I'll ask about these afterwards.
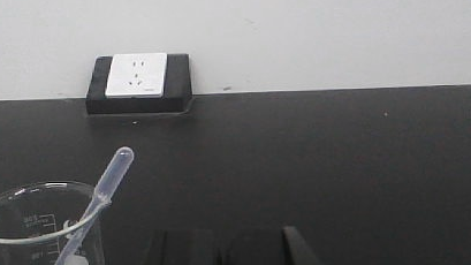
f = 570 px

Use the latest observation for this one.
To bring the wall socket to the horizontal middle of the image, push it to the right.
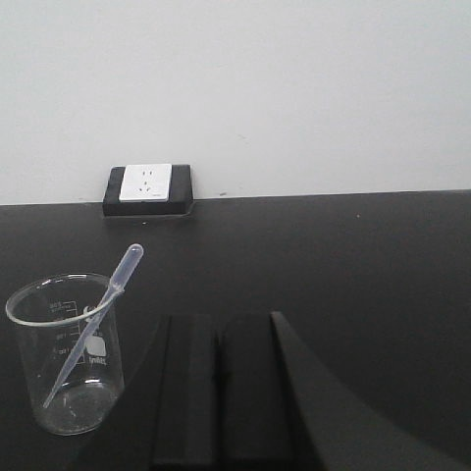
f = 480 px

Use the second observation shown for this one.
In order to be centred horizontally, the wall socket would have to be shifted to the right.
